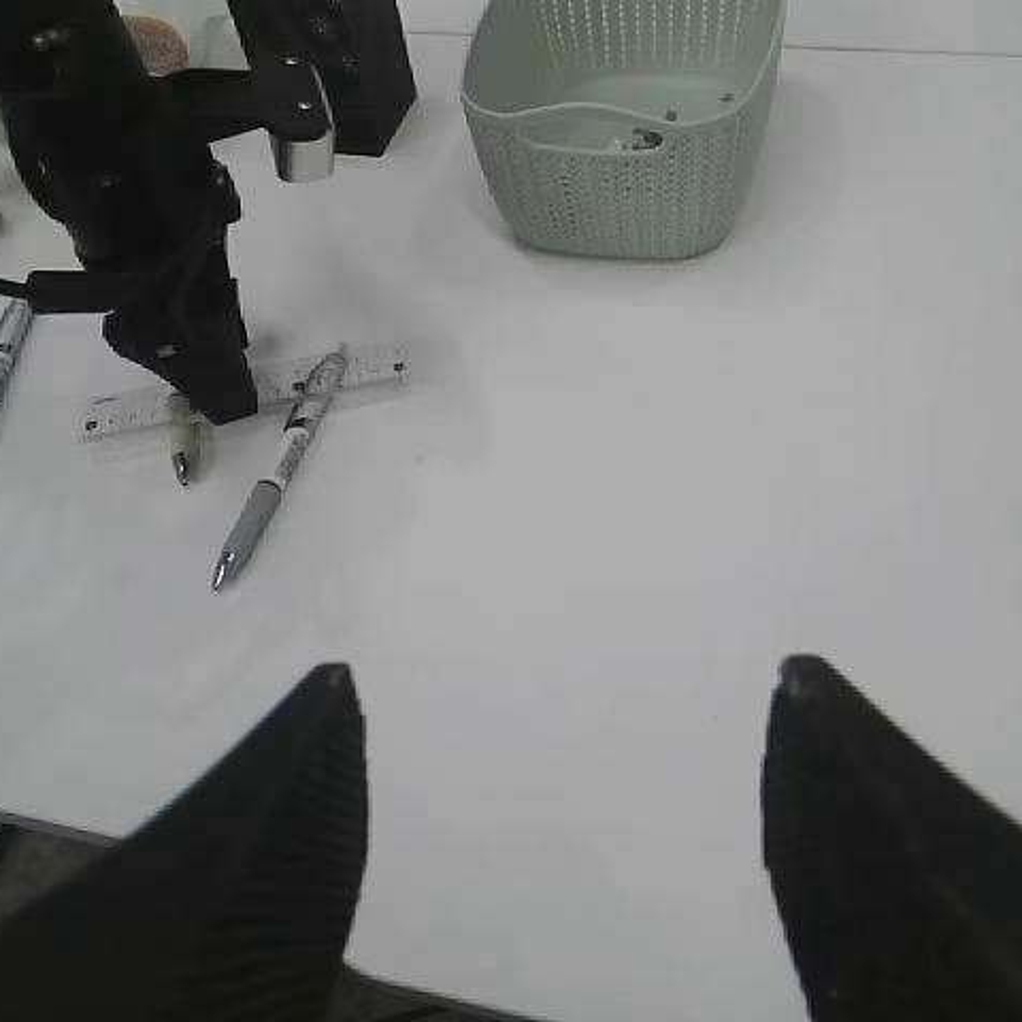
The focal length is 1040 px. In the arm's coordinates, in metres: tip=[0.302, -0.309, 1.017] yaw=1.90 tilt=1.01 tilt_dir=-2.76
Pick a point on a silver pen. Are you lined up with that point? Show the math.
Silver pen: at (324, 377)
Spot straight below the gripper: (618, 994)
Error right in the picture ≈ -0.133 m
Error up in the picture ≈ 0.283 m
Picture right, in the arm's axes = (cos(yaw), sin(yaw)) = (cos(1.90), sin(1.90)) = (-0.323, 0.946)
Picture up, in the arm's axes = (-sin(yaw), cos(yaw)) = (-0.946, -0.323)
Move = error right × picture right + error up × picture up = -0.133 × (-0.323, 0.946) + 0.283 × (-0.946, -0.323) = (-0.225, -0.217) m
Target = tip + move = (0.302, -0.309) + (-0.225, -0.217) = (0.077, -0.526) m
Length of the move = √((-0.225)² + (-0.217)²) = 0.313 m
Lined up (within 0.02 m)? 0.313 ≥ 0.02, so no
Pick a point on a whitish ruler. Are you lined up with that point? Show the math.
Whitish ruler: at (373, 363)
Spot straight below the gripper: (618, 994)
Error right in the picture ≈ -0.109 m
Error up in the picture ≈ 0.292 m
Picture right, in the arm's axes = (cos(yaw), sin(yaw)) = (cos(1.90), sin(1.90)) = (-0.323, 0.946)
Picture up, in the arm's axes = (-sin(yaw), cos(yaw)) = (-0.946, -0.323)
Move = error right × picture right + error up × picture up = -0.109 × (-0.323, 0.946) + 0.292 × (-0.946, -0.323) = (-0.241, -0.197) m
Target = tip + move = (0.302, -0.309) + (-0.241, -0.197) = (0.061, -0.506) m
Length of the move = √((-0.241)² + (-0.197)²) = 0.311 m
Lined up (within 0.02 m)? 0.311 ≥ 0.02, so no
